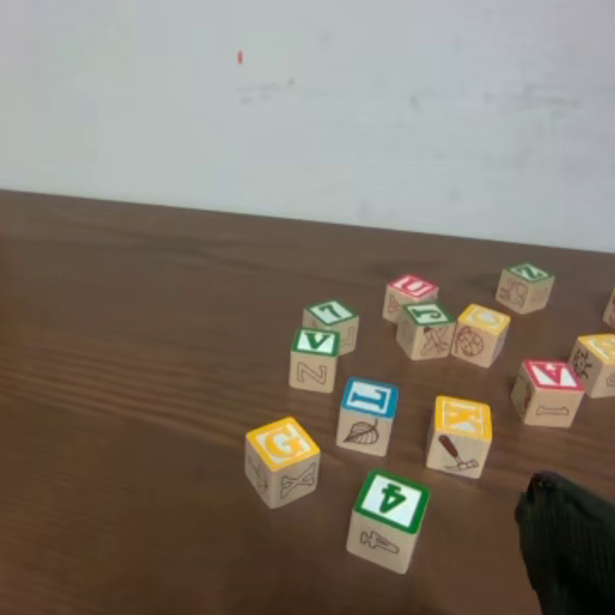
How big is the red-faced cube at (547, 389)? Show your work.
Real size: about 4.0 cm
Edge pixels: (547, 361), (547, 426)
Size in pixels = 426 - 361 = 65 px
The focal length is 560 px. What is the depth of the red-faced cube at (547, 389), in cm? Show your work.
Depth = focal length * real size / size in pixels = 560 * 4.0 / 65 = 34.5 cm
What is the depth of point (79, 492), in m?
0.302
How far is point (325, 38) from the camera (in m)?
0.536
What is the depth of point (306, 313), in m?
0.405
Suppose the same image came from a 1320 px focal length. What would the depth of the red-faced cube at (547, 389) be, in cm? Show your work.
Depth = focal length * real size / size in pixels = 1320 * 4.0 / 65 = 81.2 cm
